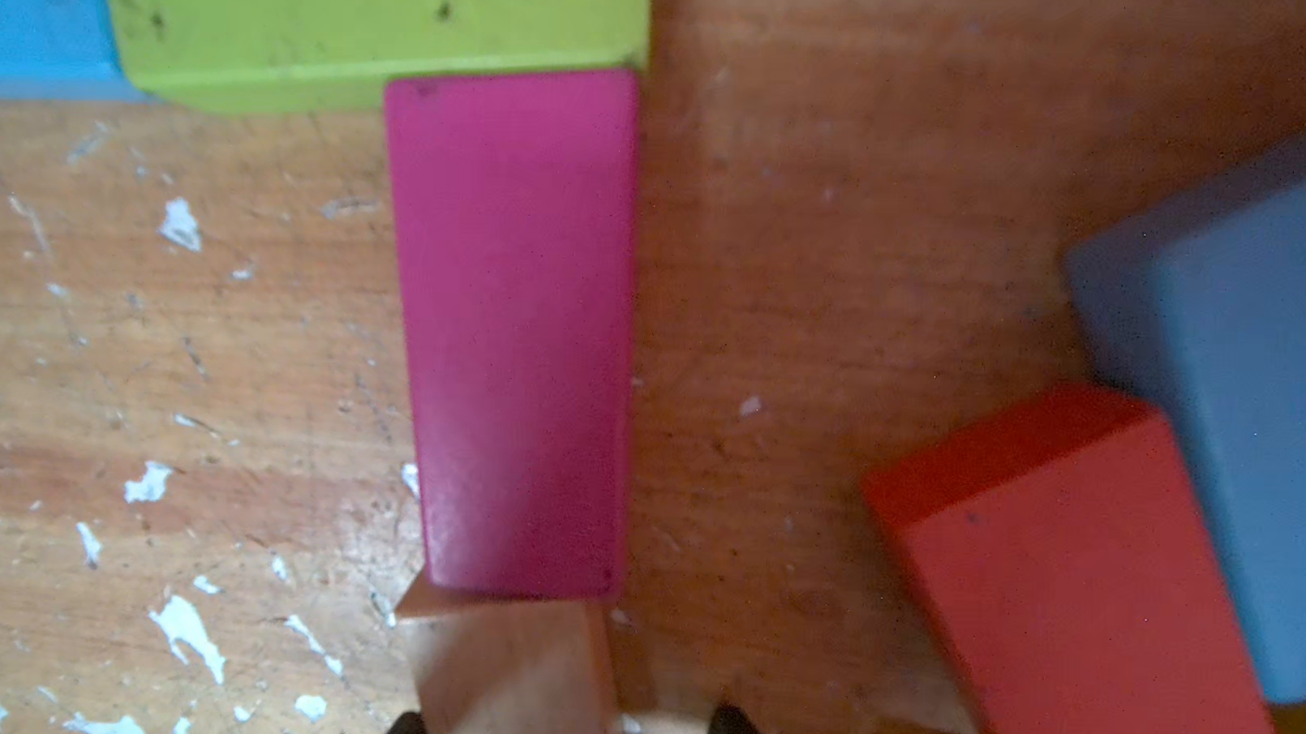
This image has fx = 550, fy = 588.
What is the depth value of the green block at x=261, y=33 in inches?
2.4

To pick up the magenta rectangular block at x=510, y=152, how wide is it across in inches?
1.1

